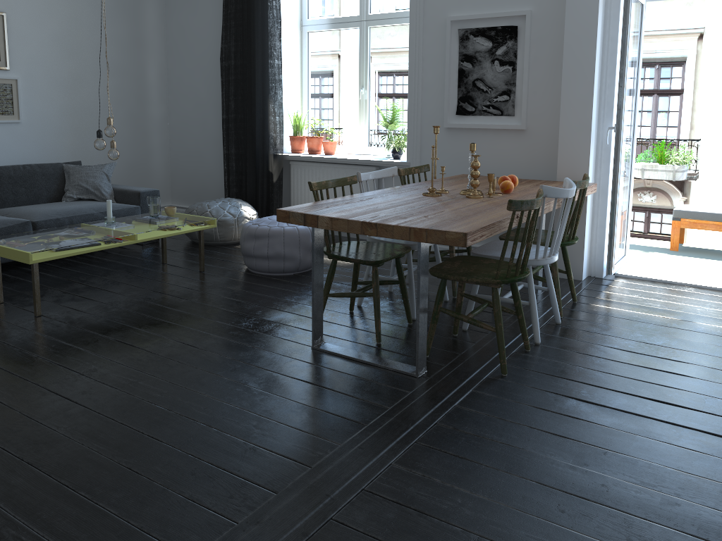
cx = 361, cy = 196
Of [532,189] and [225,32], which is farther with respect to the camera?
[225,32]

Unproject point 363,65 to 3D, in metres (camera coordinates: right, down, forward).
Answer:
(0.02, -1.28, 6.08)

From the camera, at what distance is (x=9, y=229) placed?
4496mm

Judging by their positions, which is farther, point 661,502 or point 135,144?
point 135,144

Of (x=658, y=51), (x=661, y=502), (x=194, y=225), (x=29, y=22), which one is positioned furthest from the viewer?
(x=658, y=51)

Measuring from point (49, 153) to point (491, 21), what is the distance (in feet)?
13.9

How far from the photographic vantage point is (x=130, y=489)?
1.97m

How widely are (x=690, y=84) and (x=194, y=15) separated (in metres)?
9.17

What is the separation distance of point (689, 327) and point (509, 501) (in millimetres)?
2130

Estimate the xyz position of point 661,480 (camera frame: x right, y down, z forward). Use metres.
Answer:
(0.99, 0.94, 2.05)

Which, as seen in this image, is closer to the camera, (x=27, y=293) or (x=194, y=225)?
(x=27, y=293)

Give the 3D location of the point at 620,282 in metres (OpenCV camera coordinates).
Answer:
(1.86, 0.62, 4.47)

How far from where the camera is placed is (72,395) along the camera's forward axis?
8.58 feet

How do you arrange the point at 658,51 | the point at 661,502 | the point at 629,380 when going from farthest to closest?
the point at 658,51 > the point at 629,380 > the point at 661,502

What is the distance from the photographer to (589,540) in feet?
5.76

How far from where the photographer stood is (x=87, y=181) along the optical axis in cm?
555

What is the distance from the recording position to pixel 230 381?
9.08 feet

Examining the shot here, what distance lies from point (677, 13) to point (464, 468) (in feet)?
38.2

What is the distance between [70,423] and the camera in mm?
2382

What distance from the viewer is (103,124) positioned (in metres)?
6.37

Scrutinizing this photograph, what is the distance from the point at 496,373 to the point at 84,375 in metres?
1.88

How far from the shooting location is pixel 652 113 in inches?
469

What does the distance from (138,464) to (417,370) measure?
48.9 inches
